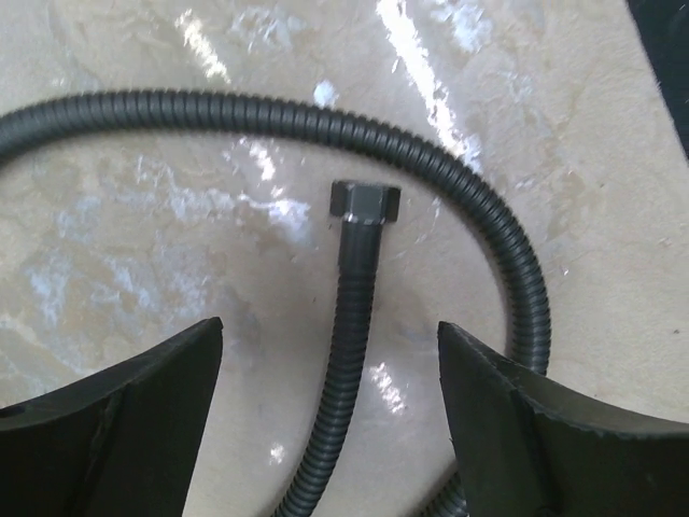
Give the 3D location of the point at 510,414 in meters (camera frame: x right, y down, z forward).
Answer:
(0.031, 0.029, 0.080)

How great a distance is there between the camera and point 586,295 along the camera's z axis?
0.163 meters

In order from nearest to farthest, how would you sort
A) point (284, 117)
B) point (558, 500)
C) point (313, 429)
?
point (558, 500) → point (284, 117) → point (313, 429)

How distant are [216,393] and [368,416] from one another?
0.207 feet

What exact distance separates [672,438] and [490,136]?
0.130 metres

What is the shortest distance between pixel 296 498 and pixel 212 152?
0.142 m

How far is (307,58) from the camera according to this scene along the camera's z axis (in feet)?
0.488

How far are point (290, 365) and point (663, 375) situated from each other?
152 mm

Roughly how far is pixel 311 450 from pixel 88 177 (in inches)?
5.36

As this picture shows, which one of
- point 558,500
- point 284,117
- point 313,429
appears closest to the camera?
point 558,500

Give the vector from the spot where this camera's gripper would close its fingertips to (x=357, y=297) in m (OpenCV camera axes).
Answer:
(0.011, -0.011, 0.004)

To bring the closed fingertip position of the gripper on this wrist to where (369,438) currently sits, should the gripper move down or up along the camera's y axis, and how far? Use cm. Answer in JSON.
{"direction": "down", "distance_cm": 5.0}

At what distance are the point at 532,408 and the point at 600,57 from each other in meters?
0.135

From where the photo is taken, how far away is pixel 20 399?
173 millimetres

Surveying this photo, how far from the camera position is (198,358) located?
122 mm

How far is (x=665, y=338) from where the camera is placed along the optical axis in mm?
166

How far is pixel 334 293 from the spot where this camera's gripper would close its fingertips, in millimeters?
20

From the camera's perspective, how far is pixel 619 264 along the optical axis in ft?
0.528

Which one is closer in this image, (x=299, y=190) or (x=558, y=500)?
(x=558, y=500)

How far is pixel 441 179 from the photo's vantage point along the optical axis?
148 mm

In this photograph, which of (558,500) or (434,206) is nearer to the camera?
(558,500)

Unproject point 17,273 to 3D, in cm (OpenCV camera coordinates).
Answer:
(-13.1, 0.4, 16.3)

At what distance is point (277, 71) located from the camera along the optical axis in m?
0.149

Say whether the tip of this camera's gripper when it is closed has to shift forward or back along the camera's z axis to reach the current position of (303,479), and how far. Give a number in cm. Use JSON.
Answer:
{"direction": "forward", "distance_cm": 2.1}

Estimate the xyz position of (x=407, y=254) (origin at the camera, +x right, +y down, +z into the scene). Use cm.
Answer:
(2.1, -0.3, 16.1)

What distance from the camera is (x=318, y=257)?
161 mm

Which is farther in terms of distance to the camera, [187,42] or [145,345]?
[145,345]
